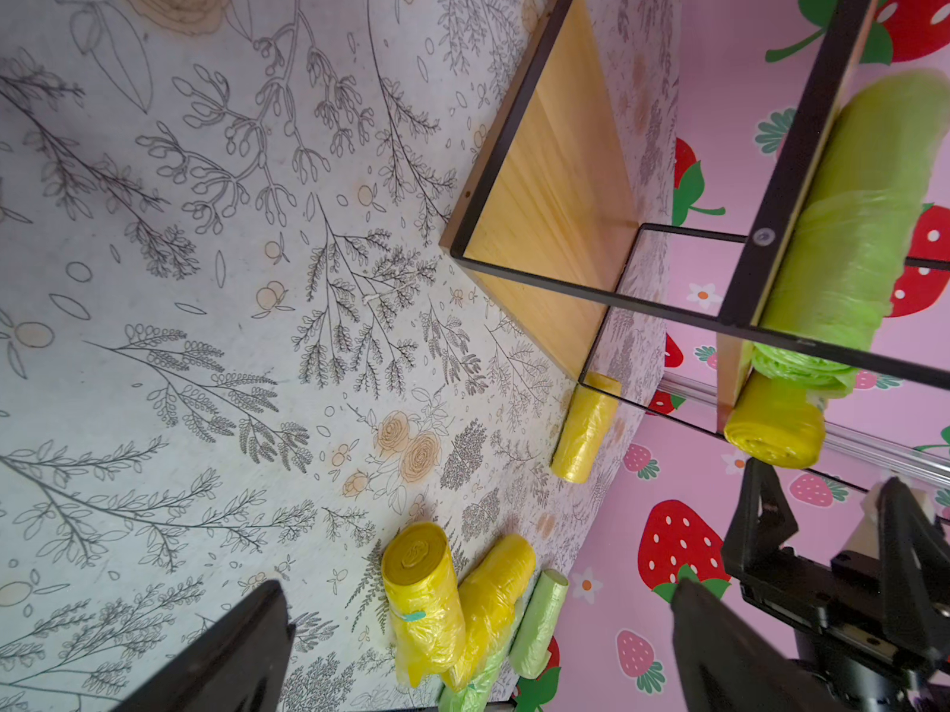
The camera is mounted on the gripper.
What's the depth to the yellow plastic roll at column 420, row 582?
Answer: Around 10.8in.
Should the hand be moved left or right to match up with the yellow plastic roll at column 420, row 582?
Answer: The answer is left.
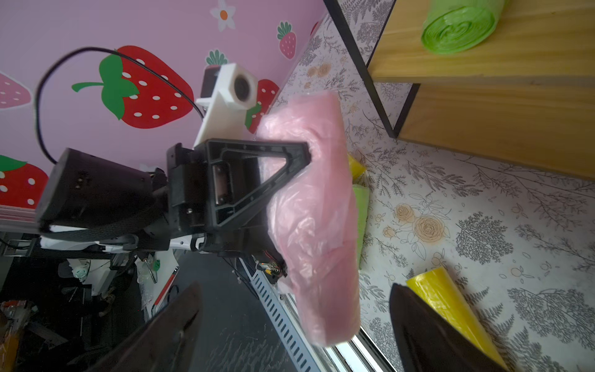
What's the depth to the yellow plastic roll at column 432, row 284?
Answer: Around 10.4in.
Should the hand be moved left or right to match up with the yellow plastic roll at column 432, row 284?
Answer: The answer is right.
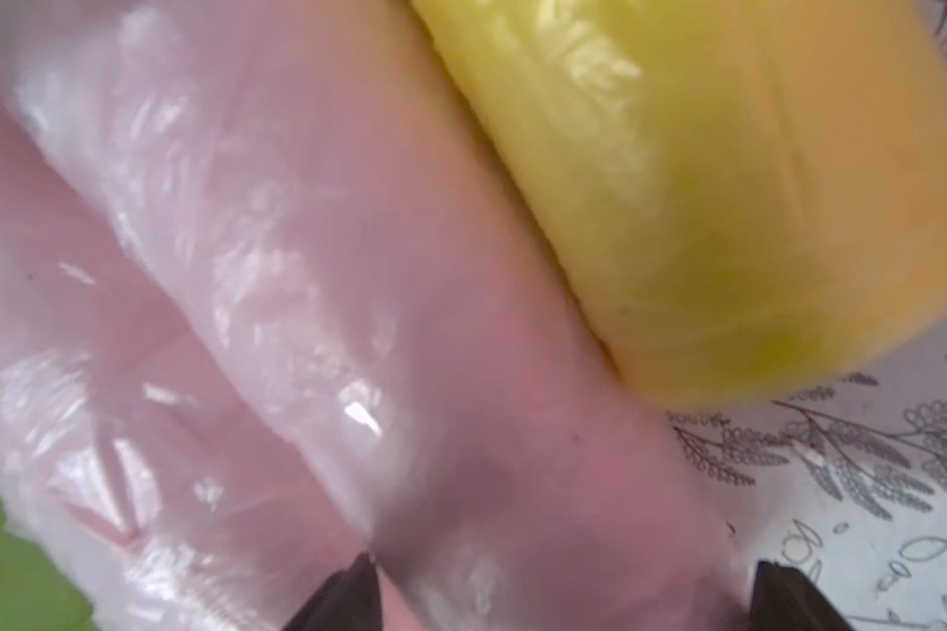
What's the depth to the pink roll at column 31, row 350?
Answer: Around 3.8in.
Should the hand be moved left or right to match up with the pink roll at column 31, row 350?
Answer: The answer is left.
